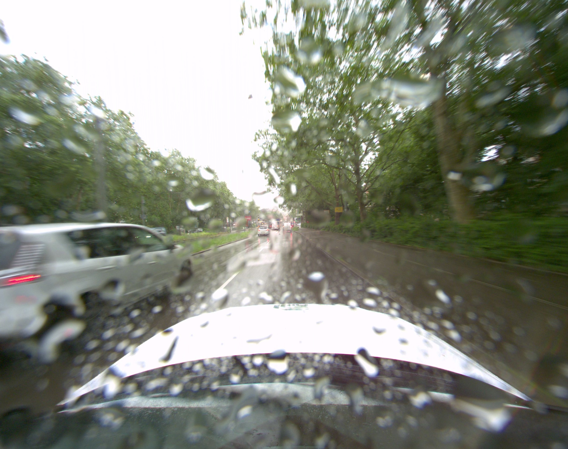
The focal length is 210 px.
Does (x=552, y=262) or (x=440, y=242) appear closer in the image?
(x=552, y=262)

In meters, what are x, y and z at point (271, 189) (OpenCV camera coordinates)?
(-2.35, -4.94, 31.10)

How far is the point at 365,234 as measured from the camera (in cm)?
1728

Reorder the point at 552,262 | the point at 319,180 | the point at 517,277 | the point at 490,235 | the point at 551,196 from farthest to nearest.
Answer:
the point at 319,180, the point at 551,196, the point at 490,235, the point at 552,262, the point at 517,277

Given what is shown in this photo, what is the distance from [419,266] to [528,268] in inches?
94.1

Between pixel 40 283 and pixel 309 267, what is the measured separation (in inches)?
244

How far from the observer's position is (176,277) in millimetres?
4894

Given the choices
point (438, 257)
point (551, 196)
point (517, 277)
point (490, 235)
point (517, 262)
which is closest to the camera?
point (517, 277)

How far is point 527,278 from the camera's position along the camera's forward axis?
4639mm

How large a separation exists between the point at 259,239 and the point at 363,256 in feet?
76.6

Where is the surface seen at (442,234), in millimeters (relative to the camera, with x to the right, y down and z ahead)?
(6513, 484, 8970)

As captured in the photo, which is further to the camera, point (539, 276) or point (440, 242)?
point (440, 242)

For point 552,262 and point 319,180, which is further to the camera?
point 319,180

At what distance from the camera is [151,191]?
53.9 m

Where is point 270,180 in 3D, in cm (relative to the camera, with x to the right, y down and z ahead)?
(-197, -485, 2446)

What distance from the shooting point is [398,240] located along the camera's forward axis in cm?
1191

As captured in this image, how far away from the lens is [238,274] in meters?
6.71

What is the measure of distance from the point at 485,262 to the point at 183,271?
8.65m

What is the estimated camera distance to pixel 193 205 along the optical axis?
75.8m

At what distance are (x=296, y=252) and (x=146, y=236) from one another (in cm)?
5299

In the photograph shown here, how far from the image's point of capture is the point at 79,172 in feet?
61.0

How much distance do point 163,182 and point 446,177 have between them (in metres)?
51.1

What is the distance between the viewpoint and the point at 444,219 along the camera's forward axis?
9362 mm
